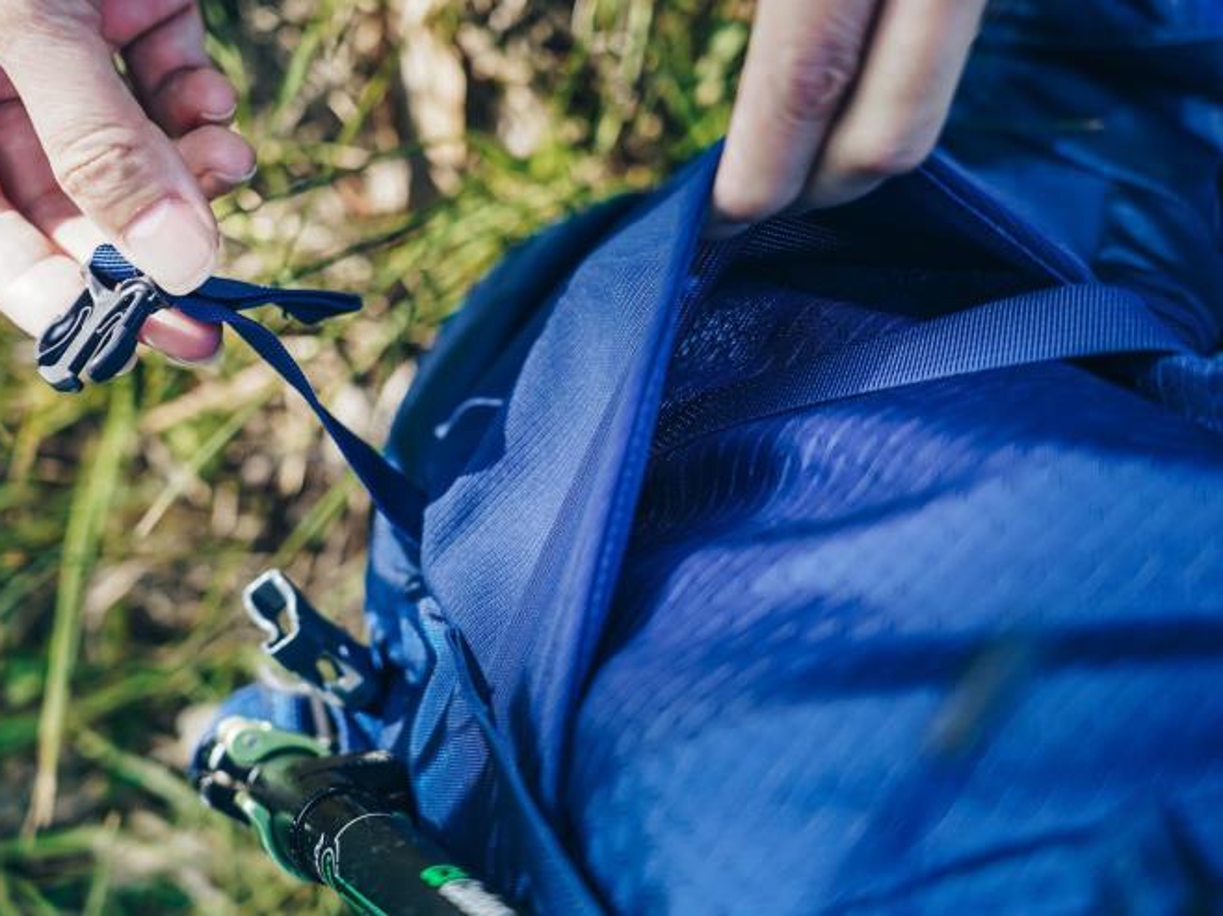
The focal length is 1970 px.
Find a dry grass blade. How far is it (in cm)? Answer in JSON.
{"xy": [71, 591], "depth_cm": 63.8}
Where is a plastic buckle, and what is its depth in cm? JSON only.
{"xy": [309, 641], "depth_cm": 49.3}
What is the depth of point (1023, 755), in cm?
38.9
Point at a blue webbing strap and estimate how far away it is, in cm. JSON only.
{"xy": [937, 355], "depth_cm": 44.5}
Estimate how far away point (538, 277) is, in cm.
53.8
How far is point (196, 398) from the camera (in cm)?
68.3
